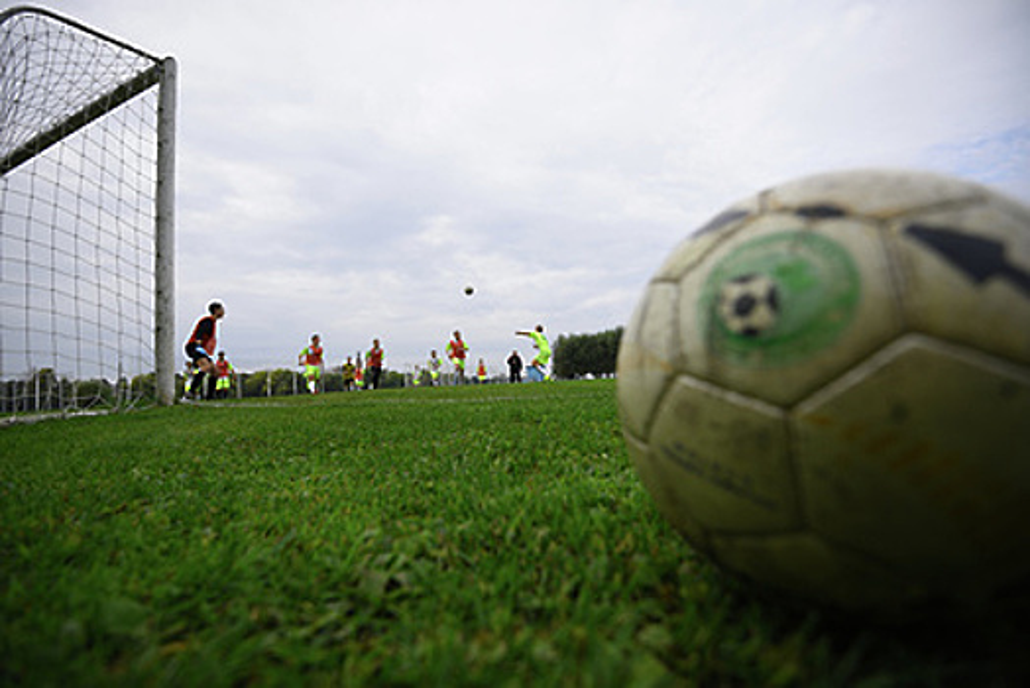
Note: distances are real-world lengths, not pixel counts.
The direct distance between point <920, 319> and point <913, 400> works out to 3.8cm.
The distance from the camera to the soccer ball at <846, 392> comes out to 29.2cm.
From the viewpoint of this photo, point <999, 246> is 29.3cm away.
